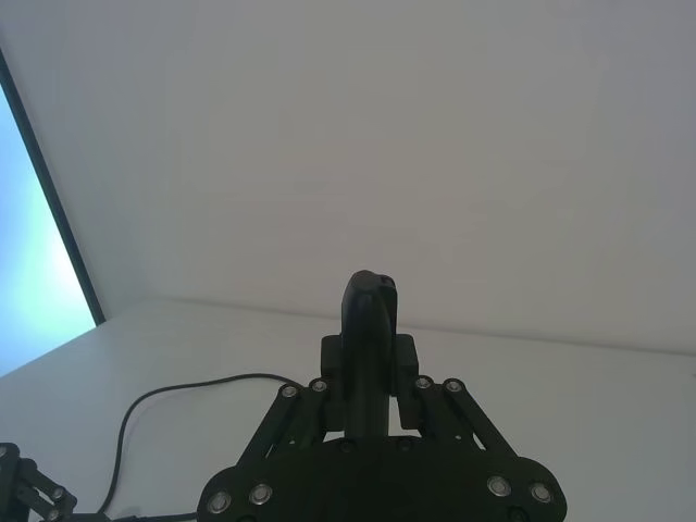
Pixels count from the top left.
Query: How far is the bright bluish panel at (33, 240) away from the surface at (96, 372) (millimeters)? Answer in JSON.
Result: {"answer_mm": 411}
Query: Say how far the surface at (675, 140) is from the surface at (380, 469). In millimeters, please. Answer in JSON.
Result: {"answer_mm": 478}
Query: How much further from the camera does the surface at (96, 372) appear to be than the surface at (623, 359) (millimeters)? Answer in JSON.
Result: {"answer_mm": 101}
